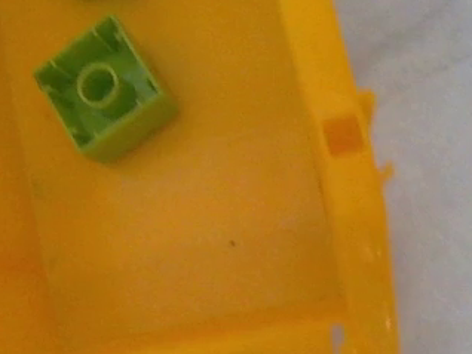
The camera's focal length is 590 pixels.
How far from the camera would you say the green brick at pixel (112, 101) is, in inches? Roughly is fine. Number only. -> 7
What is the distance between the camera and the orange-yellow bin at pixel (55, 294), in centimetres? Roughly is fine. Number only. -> 20
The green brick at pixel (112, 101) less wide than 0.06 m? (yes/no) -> yes
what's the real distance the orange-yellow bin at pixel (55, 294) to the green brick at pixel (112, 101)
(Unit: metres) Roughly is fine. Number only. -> 0.07
